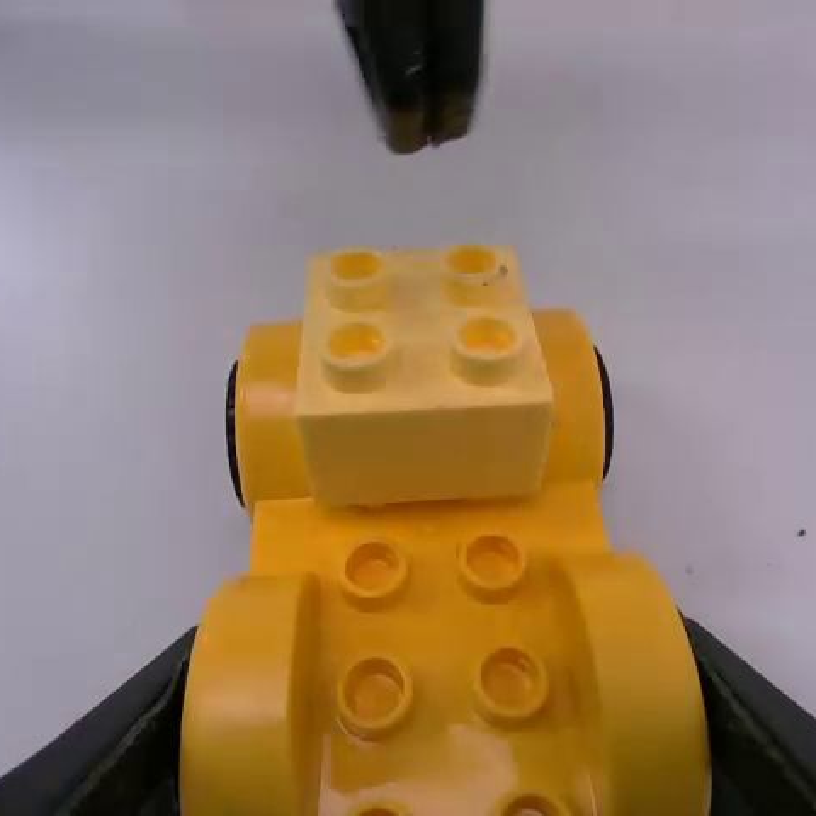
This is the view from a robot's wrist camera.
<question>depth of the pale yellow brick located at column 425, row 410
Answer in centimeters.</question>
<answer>About 8 cm</answer>
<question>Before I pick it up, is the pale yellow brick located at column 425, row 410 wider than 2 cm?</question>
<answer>Yep</answer>
